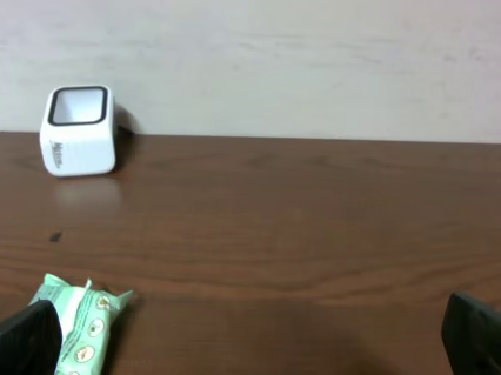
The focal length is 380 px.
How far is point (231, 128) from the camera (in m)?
0.589
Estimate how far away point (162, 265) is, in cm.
34.8
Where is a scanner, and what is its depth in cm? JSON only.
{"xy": [80, 132], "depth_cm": 45.6}
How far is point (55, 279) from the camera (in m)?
0.303
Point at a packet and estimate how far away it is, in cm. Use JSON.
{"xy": [81, 336], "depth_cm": 25.0}
